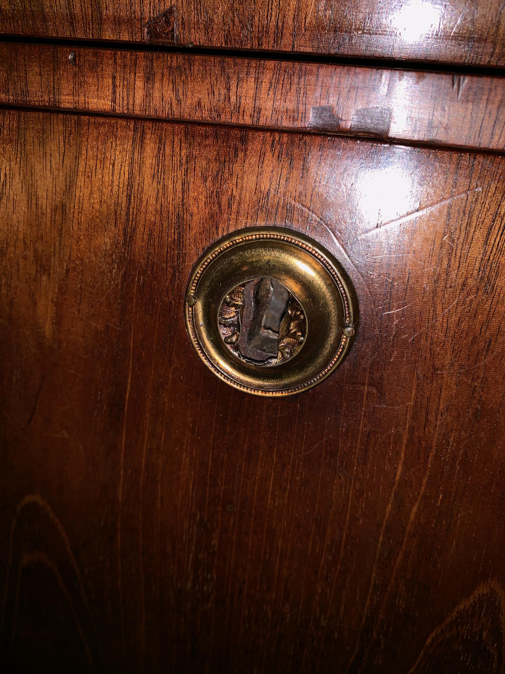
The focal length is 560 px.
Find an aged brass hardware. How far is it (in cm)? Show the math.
Position in the image: (271, 311)
Endpoints: (196, 266), (345, 355)
Span in pixels = sqrt((345 - 196)^2 + (355 - 266)^2) = 174 px
Actual span ≈ 5.0 cm
Depth = focal length * actual span / span in pixels = 560 * 5.0 / 174 = 16.1 cm
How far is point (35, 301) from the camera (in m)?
0.176
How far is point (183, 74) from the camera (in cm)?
15.1
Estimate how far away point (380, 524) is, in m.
0.170
